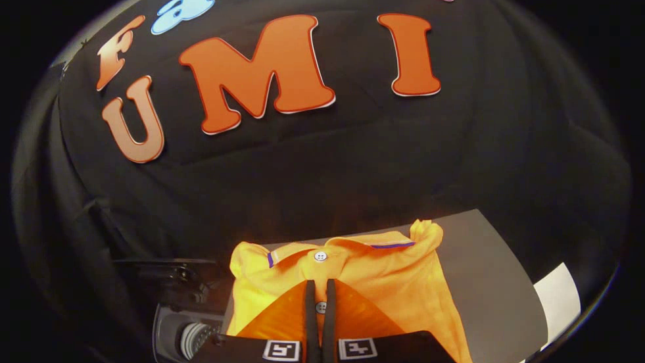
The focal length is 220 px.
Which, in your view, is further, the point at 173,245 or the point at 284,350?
the point at 173,245

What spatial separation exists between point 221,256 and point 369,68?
0.985 meters

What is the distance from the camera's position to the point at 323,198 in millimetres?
685

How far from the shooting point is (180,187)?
639 mm

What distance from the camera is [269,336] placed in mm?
69

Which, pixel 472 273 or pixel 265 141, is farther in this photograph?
pixel 265 141

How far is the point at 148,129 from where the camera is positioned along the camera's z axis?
504 millimetres

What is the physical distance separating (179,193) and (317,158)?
20.24 inches

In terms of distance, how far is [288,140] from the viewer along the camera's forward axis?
58.0 centimetres

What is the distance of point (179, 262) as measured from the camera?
31.9cm

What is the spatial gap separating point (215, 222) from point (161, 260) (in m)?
0.411

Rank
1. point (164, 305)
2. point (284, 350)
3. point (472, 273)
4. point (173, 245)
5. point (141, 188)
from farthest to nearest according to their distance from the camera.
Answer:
point (173, 245) > point (141, 188) > point (164, 305) > point (472, 273) > point (284, 350)

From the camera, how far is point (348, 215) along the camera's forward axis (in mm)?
726

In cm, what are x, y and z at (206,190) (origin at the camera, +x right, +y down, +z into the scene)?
(-39.0, 2.8, 64.9)

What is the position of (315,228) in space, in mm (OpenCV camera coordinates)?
(-26, 192, 752)

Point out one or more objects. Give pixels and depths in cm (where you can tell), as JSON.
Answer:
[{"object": "orange collared shirt", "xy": [394, 288]}, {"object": "black cloth wall", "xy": [354, 162], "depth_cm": 62.6}, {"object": "white sheet", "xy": [558, 300]}, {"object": "grey table", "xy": [486, 293], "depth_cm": 15.7}, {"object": "washing machine", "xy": [184, 340]}]

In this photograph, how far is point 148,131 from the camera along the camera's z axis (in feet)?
1.667

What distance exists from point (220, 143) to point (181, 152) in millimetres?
148
